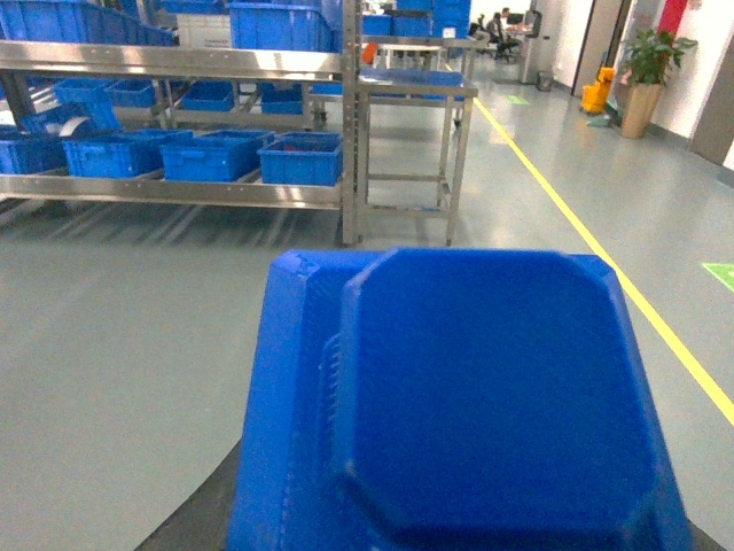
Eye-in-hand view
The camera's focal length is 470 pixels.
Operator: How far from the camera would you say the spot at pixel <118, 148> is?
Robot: roughly 2.11 m
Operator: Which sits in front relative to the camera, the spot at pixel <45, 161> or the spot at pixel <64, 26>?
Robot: the spot at pixel <64, 26>
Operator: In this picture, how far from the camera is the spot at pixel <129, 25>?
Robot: roughly 2.06 m
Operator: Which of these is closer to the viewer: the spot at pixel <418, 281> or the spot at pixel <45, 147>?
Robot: the spot at pixel <418, 281>
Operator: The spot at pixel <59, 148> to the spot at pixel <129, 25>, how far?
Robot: roughly 0.69 m
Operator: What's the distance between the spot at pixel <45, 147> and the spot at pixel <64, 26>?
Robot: roughly 0.64 m
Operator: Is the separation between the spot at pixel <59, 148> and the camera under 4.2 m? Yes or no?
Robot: yes
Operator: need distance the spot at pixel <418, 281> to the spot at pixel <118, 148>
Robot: roughly 2.45 m
